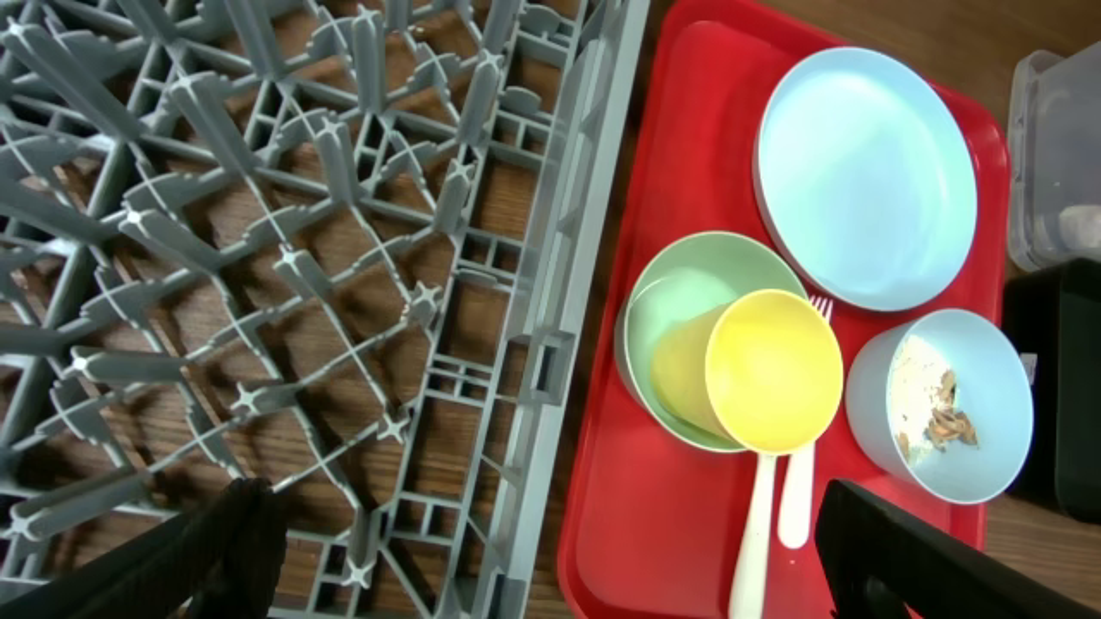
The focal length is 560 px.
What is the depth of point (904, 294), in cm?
38.5
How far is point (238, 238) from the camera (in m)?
0.284
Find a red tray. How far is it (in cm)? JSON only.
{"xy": [659, 492], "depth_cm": 33.2}
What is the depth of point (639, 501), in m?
0.328
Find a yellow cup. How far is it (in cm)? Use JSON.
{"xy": [747, 372], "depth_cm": 32.0}
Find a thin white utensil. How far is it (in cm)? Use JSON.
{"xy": [793, 525], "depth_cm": 34.5}
